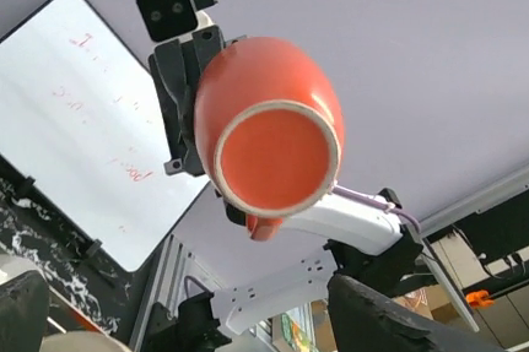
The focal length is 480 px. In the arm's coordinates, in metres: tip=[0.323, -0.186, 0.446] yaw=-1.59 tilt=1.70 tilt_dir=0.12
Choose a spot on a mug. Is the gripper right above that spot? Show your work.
Mug: pixel (269, 124)
Where the gripper would land: below the picture
Gap right in the picture ~ 0.017 m
Gap up in the picture ~ 0.086 m
Picture right, in the arm's axes = (cos(yaw), sin(yaw)) = (cos(-1.59), sin(-1.59)) = (-0.019, -1.000)
Picture up, in the arm's axes = (-sin(yaw), cos(yaw)) = (1.000, -0.019)
Move = gap right * picture right + gap up * picture up = 0.017 * (-0.019, -1.000) + 0.086 * (1.000, -0.019) = (0.086, -0.019) m
Goal = tip + move = (0.323, -0.186) + (0.086, -0.019) = (0.409, -0.205) m
Distance to move = sqrt(0.086**2 + (-0.019)**2) = 0.088 m
Lined up (within 0.02 m)? 0.088 >= 0.02, so no
